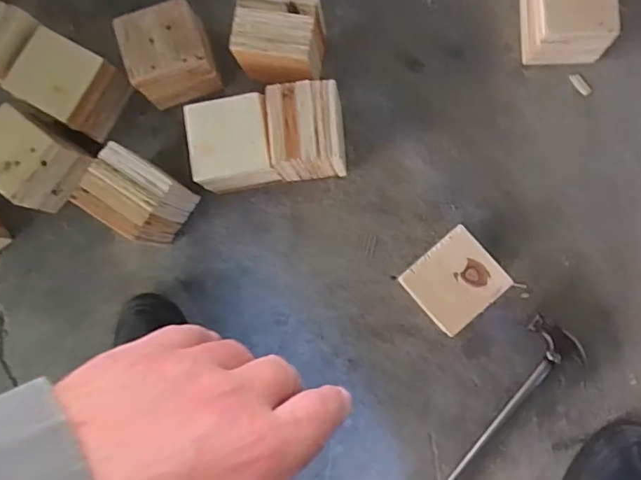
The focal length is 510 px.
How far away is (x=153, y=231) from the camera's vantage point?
2.078ft

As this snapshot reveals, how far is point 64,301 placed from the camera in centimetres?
73.5

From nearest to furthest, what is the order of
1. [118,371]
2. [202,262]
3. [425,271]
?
1. [118,371]
2. [425,271]
3. [202,262]

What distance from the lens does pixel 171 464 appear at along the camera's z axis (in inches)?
6.81

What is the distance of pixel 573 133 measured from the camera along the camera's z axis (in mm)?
637

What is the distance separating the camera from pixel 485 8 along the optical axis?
67.1 centimetres

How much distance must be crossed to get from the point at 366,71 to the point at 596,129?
310mm

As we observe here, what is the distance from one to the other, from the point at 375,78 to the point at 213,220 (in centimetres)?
28.8

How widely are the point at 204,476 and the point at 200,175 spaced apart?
48.2cm

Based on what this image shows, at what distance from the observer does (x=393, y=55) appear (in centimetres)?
68.7

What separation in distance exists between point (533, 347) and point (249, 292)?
0.362 m

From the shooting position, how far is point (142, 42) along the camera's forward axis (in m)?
0.653

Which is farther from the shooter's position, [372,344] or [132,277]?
[132,277]

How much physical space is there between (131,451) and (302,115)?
0.473 meters

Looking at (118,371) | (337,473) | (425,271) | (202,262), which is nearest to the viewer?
(118,371)

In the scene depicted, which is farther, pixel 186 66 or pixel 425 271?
pixel 186 66

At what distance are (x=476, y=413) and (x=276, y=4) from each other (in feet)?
1.794

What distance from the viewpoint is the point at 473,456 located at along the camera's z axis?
1.997 ft

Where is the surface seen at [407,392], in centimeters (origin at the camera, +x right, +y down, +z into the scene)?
(10.8, 18.8, 62.5)

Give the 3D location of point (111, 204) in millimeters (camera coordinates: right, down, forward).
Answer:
(-245, -42, 622)

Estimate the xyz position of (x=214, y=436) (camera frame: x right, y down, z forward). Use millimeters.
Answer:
(-37, 69, 184)

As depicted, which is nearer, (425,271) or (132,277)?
(425,271)

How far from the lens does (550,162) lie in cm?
63.6
